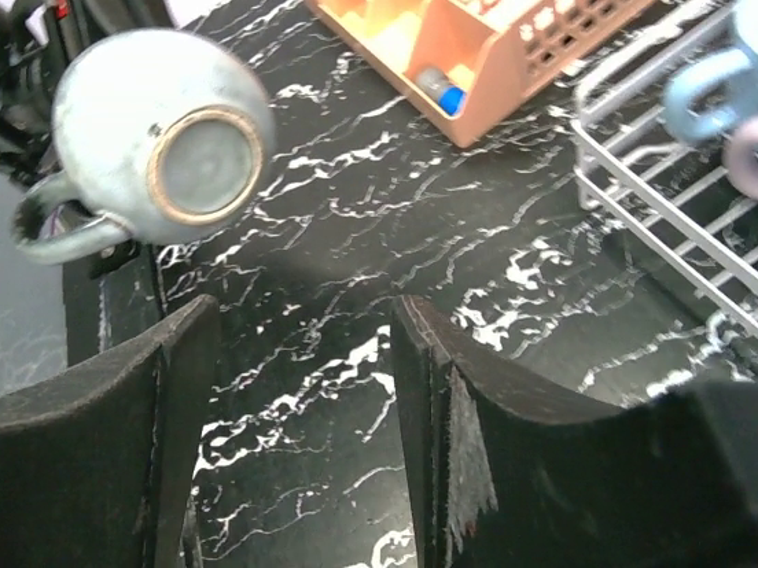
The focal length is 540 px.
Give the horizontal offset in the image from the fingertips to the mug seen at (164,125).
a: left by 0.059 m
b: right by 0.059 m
a: left by 0.059 m

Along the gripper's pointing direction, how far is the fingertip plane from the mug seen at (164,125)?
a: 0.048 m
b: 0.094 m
b: 0.094 m

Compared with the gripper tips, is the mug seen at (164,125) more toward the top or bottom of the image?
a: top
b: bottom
a: top

